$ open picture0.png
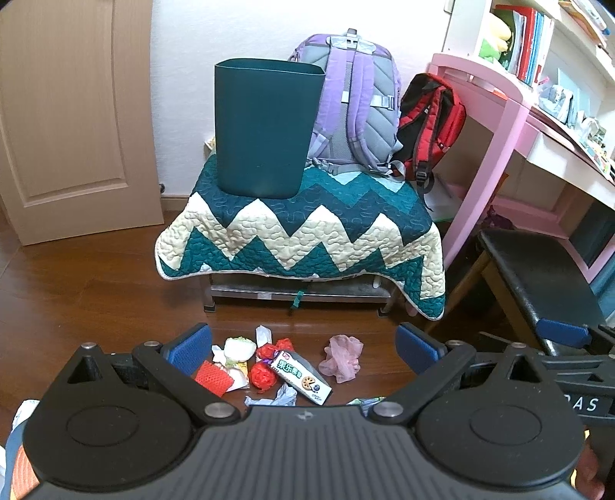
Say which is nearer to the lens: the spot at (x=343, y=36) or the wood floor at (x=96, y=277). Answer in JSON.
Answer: {"result": "spot at (x=343, y=36)"}
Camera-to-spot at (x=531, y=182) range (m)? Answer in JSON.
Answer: {"result_m": 1.082}
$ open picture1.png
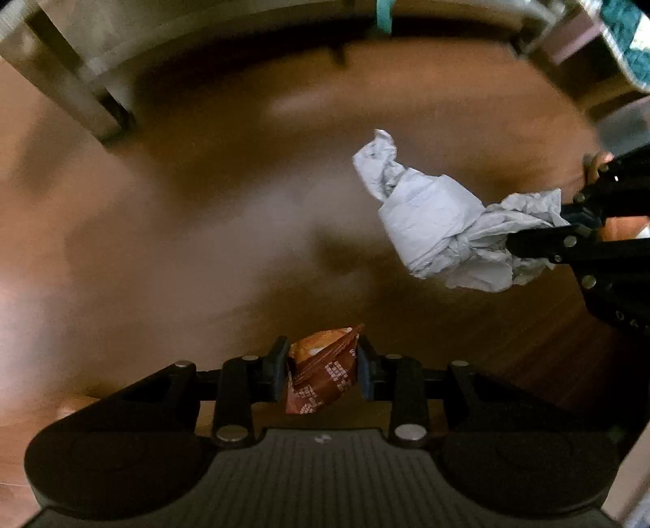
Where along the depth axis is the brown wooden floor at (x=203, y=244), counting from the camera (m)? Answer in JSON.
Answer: {"result_m": 0.243}
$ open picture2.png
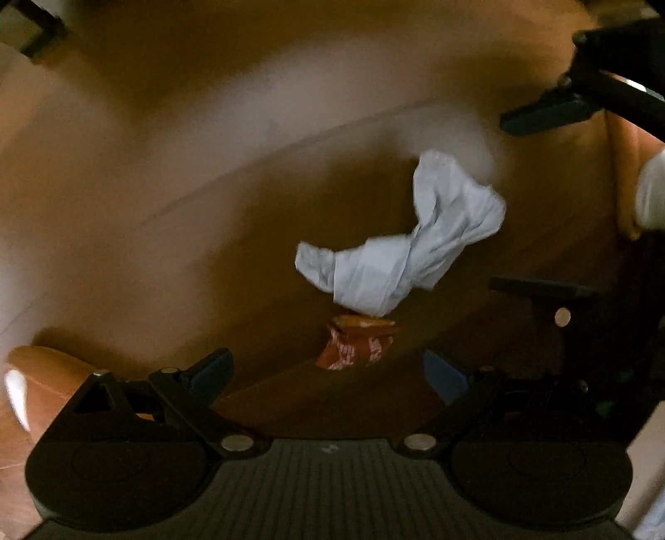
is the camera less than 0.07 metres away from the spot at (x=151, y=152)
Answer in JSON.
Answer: {"result": false}
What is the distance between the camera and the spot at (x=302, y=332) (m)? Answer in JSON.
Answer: {"result_m": 0.207}
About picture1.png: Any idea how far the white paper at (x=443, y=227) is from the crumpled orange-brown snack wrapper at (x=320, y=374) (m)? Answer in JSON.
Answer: {"result_m": 0.077}
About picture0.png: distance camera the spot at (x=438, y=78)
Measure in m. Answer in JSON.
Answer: {"result_m": 0.657}
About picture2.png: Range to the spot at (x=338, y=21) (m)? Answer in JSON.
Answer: {"result_m": 0.164}
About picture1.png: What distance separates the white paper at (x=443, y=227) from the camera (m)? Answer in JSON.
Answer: {"result_m": 0.114}
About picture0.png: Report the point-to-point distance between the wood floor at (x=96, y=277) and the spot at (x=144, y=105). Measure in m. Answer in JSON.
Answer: {"result_m": 0.606}
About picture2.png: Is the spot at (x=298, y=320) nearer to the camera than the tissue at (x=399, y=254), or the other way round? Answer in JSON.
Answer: {"result": "tissue at (x=399, y=254)"}
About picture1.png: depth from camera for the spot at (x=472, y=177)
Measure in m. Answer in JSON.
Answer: {"result_m": 0.279}
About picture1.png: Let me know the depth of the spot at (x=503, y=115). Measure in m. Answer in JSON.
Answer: {"result_m": 0.289}
